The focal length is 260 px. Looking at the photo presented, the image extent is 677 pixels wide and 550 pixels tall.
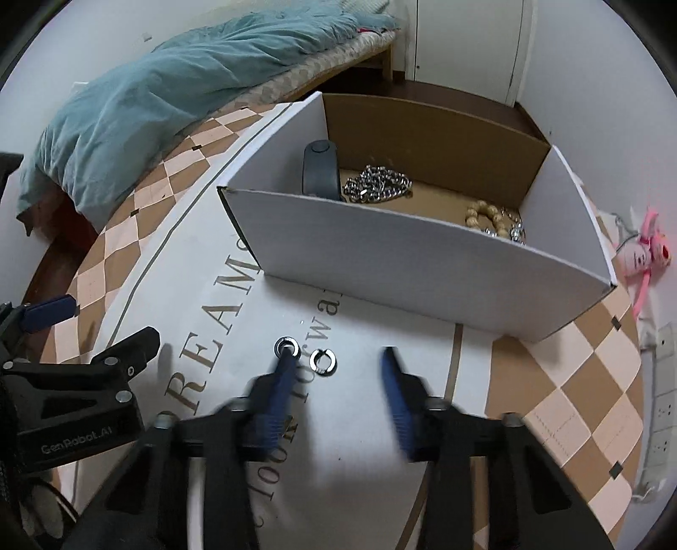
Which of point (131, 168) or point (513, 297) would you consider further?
point (131, 168)

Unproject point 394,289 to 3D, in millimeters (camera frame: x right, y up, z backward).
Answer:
(27, -7, -124)

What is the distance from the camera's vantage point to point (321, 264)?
0.409ft

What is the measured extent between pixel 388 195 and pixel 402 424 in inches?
6.06

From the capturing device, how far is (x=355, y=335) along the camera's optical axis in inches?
5.25

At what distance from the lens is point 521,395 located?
10.6 cm

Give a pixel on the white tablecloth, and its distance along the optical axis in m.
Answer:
(381, 330), 0.134 m

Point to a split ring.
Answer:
(323, 361)

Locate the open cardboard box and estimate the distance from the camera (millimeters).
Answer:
(423, 271), 104 millimeters

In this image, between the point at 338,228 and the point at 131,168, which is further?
the point at 131,168

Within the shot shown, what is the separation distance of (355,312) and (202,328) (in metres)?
0.092

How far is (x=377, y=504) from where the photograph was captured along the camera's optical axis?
0.280ft

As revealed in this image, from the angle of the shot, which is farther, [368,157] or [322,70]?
[322,70]

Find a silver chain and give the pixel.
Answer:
[377,184]

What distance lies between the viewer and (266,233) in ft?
0.381

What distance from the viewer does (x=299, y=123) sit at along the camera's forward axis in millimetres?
141

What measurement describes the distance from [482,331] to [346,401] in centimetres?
8.4

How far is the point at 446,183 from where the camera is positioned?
18.6 centimetres

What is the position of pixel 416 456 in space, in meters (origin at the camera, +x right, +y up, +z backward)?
(0.024, -0.054, -0.062)

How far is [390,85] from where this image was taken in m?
1.532

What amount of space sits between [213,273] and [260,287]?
3.9 cm
